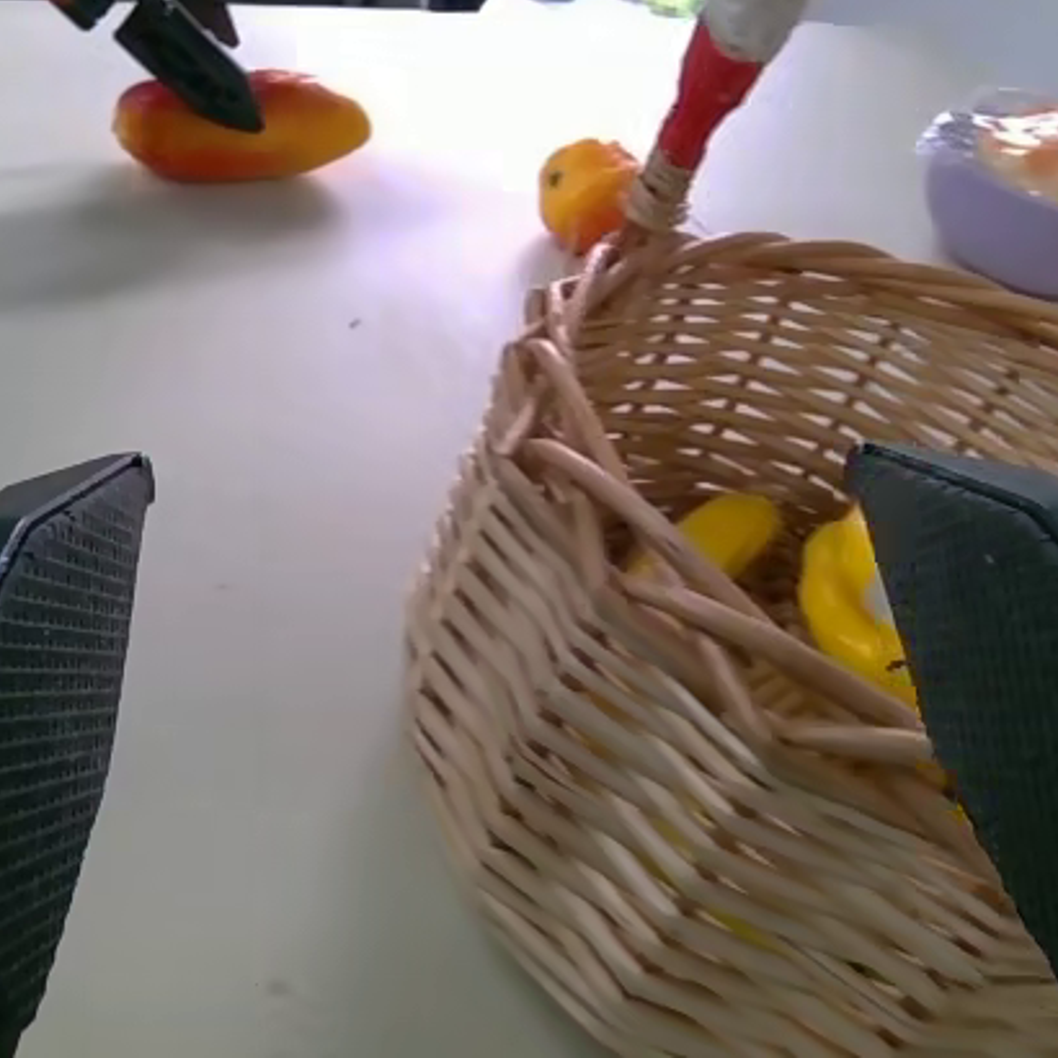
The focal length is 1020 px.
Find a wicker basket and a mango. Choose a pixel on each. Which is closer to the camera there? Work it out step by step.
Wicker basket: at (698, 827), depth ≈ 15.8 cm
Mango: at (313, 127), depth ≈ 46.4 cm
Depths: 15.8 < 46.4
Closer to the camera: wicker basket
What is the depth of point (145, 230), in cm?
43.3
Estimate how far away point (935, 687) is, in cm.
8.8
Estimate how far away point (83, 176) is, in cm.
46.4
